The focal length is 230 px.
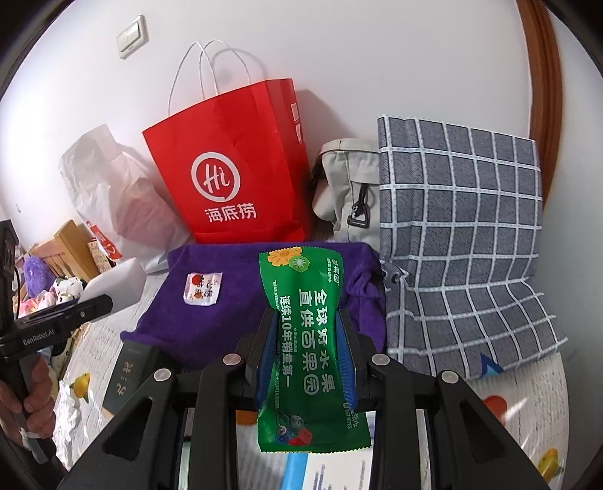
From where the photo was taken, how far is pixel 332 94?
0.314 meters

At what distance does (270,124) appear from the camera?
0.254 meters

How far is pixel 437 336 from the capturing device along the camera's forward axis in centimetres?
21.9

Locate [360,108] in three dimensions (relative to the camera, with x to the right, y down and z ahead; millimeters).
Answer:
(90, -247, 323)

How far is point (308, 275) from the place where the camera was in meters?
0.130

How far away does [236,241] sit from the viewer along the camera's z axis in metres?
0.396

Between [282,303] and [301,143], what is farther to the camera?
[301,143]

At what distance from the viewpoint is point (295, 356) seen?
10.3cm

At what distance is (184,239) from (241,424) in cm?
36.1

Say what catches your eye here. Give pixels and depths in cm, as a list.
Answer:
- green wipes packet (313, 339): 10.8 cm

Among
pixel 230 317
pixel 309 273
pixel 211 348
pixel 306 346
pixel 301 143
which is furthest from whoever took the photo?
pixel 301 143

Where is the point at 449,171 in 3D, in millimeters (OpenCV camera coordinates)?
(165, -98, 219)

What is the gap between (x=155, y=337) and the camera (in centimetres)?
26.5

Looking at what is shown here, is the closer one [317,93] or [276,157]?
[276,157]

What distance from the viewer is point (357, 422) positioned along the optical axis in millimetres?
85

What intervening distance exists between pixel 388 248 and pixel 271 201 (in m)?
0.180

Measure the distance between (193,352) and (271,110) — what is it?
0.320 metres
